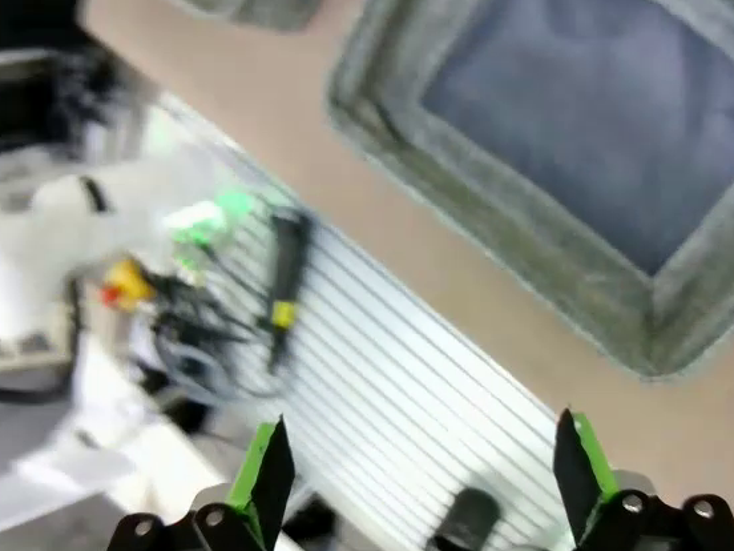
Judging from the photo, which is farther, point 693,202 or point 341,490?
point 341,490

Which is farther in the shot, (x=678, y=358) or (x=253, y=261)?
(x=253, y=261)

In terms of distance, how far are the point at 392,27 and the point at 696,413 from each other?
356 mm

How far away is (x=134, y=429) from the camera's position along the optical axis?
83.1 centimetres

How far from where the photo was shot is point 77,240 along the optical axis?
512 mm

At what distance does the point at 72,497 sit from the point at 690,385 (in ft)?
2.730

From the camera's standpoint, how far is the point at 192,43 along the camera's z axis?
44.0cm

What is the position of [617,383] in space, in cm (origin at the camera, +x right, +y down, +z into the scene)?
(19.2, 8.1, 33.4)

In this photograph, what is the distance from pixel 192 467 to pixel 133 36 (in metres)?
0.698

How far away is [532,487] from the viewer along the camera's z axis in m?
0.572

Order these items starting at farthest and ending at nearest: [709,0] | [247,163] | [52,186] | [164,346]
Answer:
[164,346] → [247,163] → [52,186] → [709,0]

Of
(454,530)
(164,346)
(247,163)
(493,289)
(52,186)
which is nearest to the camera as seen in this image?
(493,289)

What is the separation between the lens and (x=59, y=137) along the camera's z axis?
2.158 m

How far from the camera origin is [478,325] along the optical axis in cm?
38.6

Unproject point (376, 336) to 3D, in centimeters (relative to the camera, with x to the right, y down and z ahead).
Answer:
(1.3, 7.7, 62.4)

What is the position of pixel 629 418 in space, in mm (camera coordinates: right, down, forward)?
(207, 111, 336)

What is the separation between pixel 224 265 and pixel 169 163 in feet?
0.562

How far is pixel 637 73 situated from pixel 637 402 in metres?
0.241

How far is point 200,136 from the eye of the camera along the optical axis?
2.196 feet

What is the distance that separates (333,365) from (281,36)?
0.445 m

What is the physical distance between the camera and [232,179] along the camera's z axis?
65.9 centimetres

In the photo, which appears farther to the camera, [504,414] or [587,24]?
[504,414]

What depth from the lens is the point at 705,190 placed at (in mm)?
259
